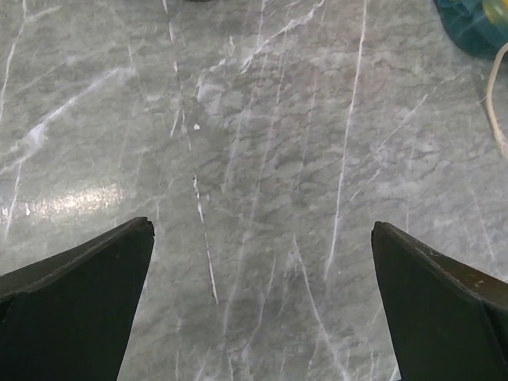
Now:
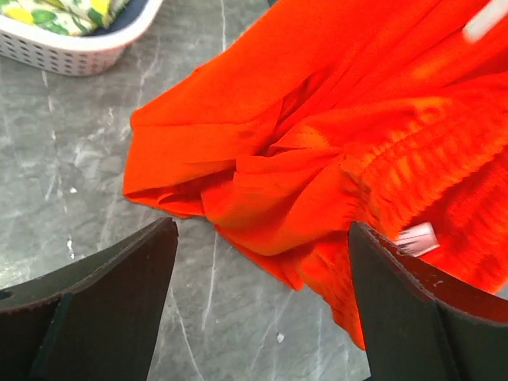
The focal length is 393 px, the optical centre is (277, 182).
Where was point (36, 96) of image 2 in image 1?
[157, 23]
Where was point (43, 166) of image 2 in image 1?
[167, 100]
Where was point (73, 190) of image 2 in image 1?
[196, 126]
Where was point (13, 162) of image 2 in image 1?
[139, 95]
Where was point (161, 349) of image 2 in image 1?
[284, 296]
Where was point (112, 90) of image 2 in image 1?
[232, 16]
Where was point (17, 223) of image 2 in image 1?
[145, 160]
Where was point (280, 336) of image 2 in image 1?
hidden
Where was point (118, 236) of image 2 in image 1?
[241, 179]
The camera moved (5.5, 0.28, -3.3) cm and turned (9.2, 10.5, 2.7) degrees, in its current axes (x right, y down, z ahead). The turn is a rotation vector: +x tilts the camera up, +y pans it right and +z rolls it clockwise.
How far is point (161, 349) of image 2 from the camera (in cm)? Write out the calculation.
In image 1: (284, 296)
Lens distortion: small
Corrected for the turn = (284, 296) rotated by (-9.2, -10.5, -2.7) degrees = (217, 372)
Shift in x = 217 - 161 = 56 px
Pixels from centre = 217 - 277 = -60 px
Depth = (focal length · move right - pixels from centre · move ahead) / shift = (393 · 5.5 - (-60) · (-3.3)) / 56 = (2161.5 - 198) / 56 = 1963.5 / 56 = 35.1 cm
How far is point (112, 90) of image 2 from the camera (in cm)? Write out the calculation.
In image 1: (232, 16)
Lens distortion: small
Corrected for the turn = (232, 16) rotated by (-9.2, -10.5, -2.7) degrees = (155, 85)
Shift in x = 155 - 112 = 43 px
Pixels from centre = 155 - 277 = -122 px
Depth = (focal length · move right - pixels from centre · move ahead) / shift = (393 · 5.5 - (-122) · (-3.3)) / 43 = (2161.5 - 402.6) / 43 = 1758.9 / 43 = 40.9 cm
